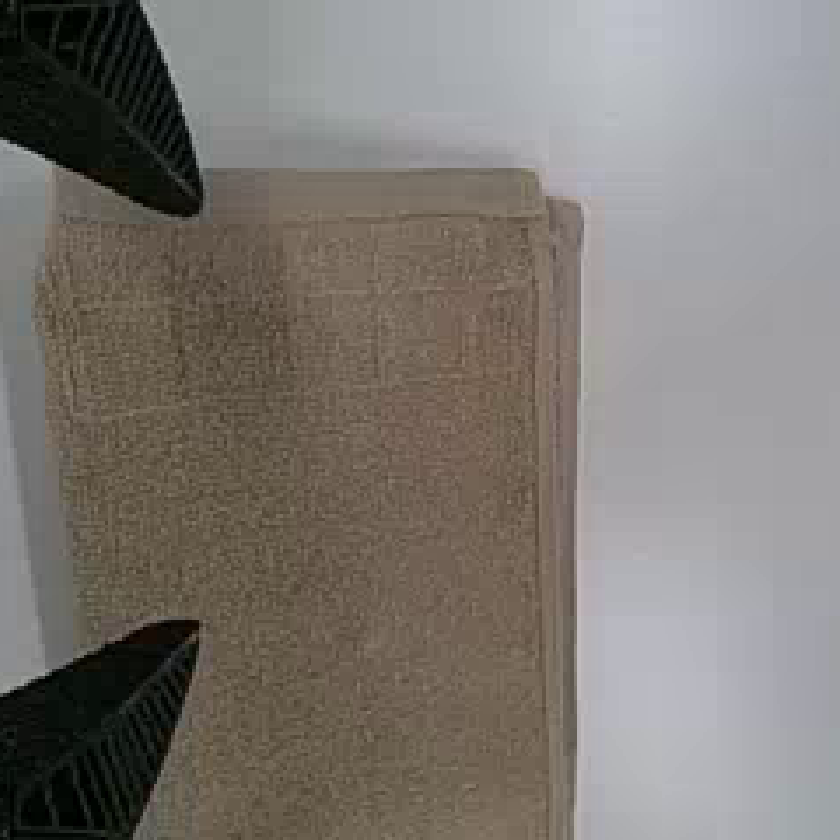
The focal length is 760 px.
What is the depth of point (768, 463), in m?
0.343
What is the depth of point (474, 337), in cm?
26.8
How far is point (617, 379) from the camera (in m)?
0.300
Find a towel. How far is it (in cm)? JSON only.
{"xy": [323, 474], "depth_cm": 25.1}
